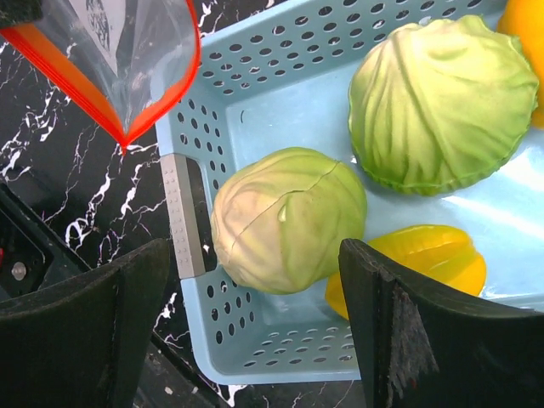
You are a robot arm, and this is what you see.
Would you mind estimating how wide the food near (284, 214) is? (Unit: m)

About 0.093m.

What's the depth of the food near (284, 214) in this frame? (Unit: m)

About 0.170m.

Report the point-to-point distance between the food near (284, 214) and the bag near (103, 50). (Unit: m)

About 0.107m.

